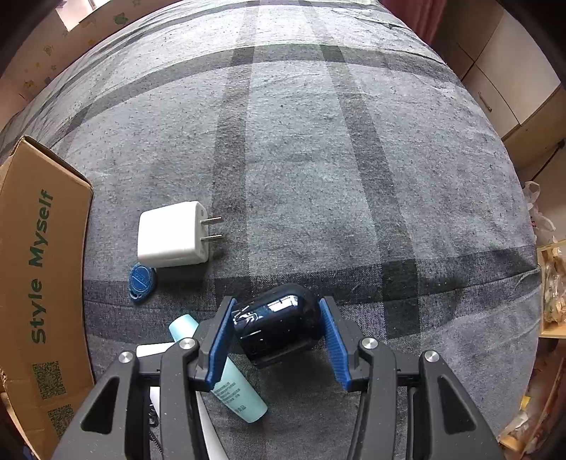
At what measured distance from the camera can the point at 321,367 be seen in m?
0.129

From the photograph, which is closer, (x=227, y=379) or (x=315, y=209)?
(x=227, y=379)

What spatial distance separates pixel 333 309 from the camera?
0.100 metres

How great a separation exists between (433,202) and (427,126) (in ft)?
0.311

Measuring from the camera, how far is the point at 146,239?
0.445 ft

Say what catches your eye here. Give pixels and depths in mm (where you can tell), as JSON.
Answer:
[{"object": "pale teal tube", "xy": [227, 378]}, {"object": "larger white charger", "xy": [173, 235], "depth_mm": 134}, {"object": "blue key fob", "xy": [142, 279], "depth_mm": 147}, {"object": "glossy dark blue case", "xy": [278, 323], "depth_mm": 97}]

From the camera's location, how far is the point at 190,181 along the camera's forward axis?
0.536 ft

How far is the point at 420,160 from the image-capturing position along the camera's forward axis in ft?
0.515

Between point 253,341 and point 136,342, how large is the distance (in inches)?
4.80

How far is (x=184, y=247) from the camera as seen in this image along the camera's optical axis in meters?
0.132

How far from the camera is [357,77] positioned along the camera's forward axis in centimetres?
18.4

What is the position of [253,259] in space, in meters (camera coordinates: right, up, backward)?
(-0.017, -0.009, -0.147)

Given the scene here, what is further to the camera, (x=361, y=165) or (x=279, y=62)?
(x=279, y=62)

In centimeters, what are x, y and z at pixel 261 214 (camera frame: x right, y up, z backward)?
(-1.2, 2.2, -15.3)

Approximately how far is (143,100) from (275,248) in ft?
0.852

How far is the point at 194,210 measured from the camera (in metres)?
0.138

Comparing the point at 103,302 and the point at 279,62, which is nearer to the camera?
the point at 103,302

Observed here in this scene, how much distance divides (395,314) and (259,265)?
10.1 centimetres
